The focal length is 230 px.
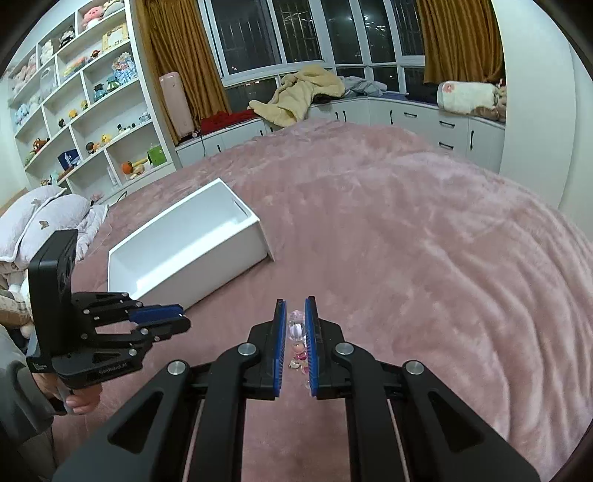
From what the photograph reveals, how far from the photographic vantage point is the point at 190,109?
1.517 meters

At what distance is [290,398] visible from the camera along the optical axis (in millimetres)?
222

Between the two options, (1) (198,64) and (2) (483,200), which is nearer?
(2) (483,200)

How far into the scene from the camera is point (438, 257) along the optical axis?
320 mm

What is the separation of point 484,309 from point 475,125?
4.731 ft

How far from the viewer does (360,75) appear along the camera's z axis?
2192 mm

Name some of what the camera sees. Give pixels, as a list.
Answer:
- beaded bracelet (295, 329)

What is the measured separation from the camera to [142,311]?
0.605ft

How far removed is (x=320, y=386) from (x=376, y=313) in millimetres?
248

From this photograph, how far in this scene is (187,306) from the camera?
351 millimetres

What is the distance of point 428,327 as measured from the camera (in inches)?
9.54

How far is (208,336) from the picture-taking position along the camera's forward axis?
307 mm

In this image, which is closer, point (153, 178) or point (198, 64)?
point (153, 178)

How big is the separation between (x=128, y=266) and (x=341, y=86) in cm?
216.9

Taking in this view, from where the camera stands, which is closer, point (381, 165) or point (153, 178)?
point (381, 165)

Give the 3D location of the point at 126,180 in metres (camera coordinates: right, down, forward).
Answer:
(-1.091, -0.425, 1.121)

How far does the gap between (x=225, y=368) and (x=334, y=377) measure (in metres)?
0.036

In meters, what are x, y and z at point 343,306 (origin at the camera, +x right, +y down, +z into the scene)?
(0.064, 0.082, 0.302)
